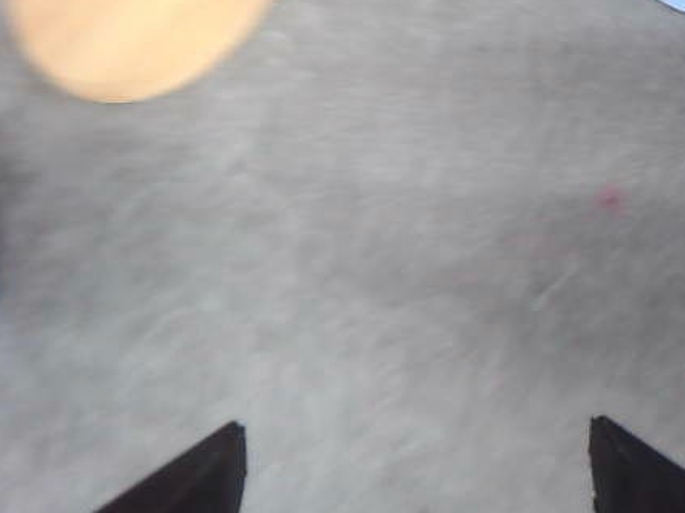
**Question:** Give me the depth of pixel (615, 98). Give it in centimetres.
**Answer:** That's 26.5 centimetres.

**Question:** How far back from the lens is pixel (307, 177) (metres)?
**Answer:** 0.307 metres from the camera.

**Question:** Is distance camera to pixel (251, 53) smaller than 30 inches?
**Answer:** Yes

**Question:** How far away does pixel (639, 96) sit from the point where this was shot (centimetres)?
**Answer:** The camera is 26.1 centimetres from pixel (639, 96).

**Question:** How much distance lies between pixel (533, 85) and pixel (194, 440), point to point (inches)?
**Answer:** That's roughly 7.7 inches.

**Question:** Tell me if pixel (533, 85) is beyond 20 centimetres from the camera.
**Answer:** Yes

